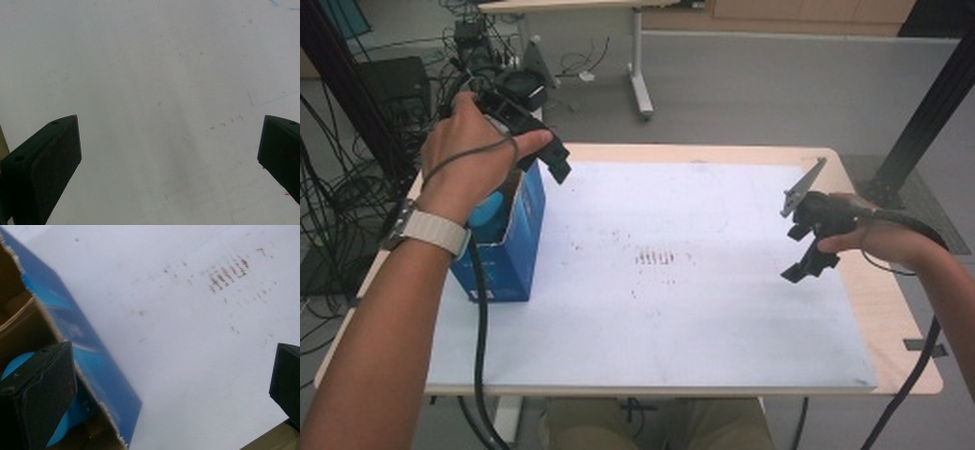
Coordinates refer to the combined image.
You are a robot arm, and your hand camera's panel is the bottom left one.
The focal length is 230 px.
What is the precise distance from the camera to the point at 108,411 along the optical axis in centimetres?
19.8

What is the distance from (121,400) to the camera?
0.857ft

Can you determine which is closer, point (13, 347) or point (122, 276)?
point (13, 347)

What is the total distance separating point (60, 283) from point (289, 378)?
0.33 metres

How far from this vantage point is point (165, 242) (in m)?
0.37

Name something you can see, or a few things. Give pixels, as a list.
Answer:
- blue-capped bottle (14, 365)

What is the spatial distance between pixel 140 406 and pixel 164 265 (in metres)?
0.22

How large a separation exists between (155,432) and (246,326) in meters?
0.22

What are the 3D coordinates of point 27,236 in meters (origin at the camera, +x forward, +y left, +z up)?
(0.372, 0.197, 0.162)

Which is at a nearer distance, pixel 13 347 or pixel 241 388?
pixel 13 347

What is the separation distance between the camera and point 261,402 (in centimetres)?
35.9

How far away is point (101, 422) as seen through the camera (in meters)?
0.35

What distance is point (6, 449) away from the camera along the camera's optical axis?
0.06 metres

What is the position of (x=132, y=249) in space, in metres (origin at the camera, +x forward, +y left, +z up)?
(0.369, 0.027, 0.140)

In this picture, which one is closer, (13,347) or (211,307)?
(13,347)

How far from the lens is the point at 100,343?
34.5 centimetres

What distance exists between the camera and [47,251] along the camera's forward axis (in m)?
0.37

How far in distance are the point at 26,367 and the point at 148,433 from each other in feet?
1.04
